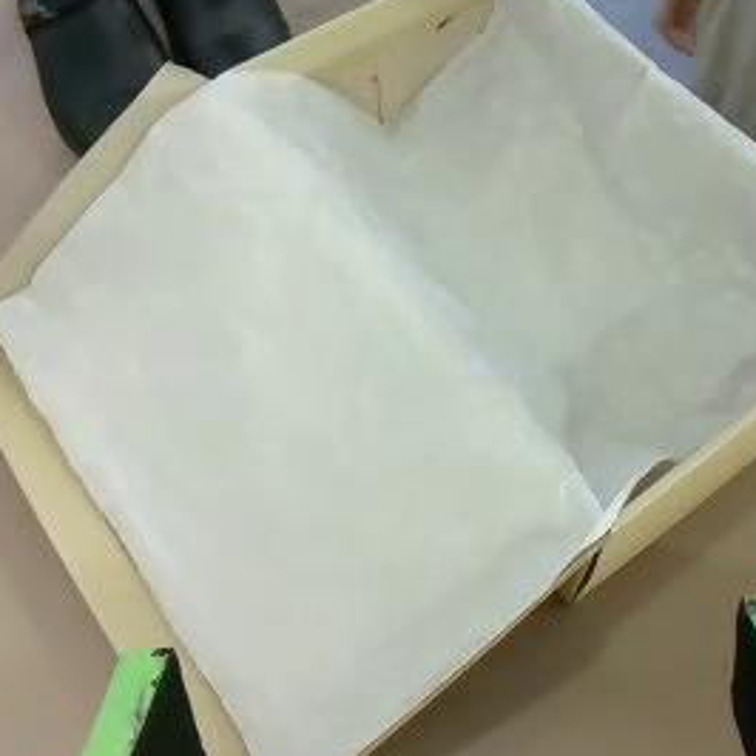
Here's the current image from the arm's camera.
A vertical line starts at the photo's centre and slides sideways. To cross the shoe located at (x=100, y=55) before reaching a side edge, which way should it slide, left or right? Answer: Left
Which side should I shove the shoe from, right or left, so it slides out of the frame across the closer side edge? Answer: Right
